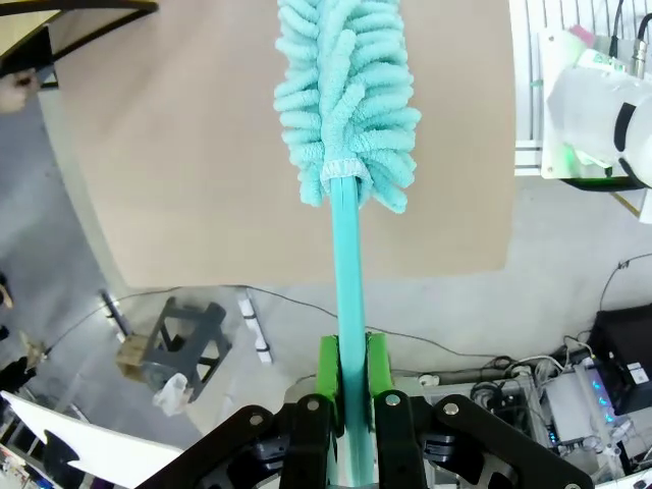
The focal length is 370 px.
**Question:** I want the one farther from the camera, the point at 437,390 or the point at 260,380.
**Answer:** the point at 260,380

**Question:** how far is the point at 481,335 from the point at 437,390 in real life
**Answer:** 1.2 feet

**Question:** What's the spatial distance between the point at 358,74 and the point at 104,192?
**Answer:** 1.6 feet

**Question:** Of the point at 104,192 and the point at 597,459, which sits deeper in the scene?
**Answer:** the point at 597,459

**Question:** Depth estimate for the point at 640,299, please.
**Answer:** 4.7 feet

